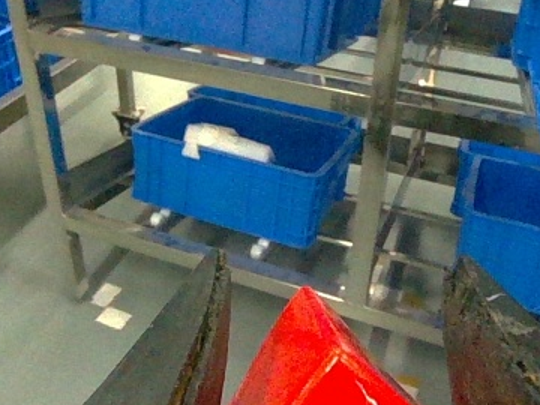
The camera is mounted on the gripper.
the royal-blue crate located at (x=279, y=203) width across	44.7 centimetres
